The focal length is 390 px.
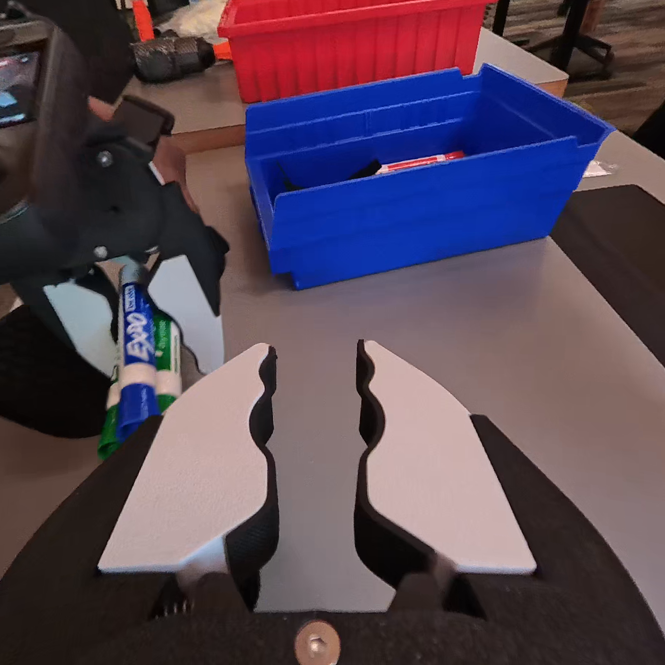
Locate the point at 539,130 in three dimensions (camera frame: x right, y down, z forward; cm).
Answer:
(20.1, -19.4, 41.8)

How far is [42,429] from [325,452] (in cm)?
21.5

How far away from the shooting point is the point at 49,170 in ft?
0.388

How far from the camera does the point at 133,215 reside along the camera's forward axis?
18.6cm

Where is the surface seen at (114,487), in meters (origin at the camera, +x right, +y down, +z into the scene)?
(-0.043, 0.030, 0.071)

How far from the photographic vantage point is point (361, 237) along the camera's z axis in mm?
356

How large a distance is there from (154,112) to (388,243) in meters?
0.213

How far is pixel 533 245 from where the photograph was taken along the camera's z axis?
16.23 inches

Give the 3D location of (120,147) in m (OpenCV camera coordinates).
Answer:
(-0.091, -0.077, 0.173)

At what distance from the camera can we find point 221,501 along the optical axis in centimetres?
6.9

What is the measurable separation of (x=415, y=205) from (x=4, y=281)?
0.294 meters

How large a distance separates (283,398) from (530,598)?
0.250 metres

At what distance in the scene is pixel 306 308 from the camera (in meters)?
0.368

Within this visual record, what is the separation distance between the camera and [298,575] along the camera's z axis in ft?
0.681

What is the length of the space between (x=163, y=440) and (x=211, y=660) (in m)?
0.049

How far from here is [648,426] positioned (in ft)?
0.865

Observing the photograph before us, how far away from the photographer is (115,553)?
0.194 feet
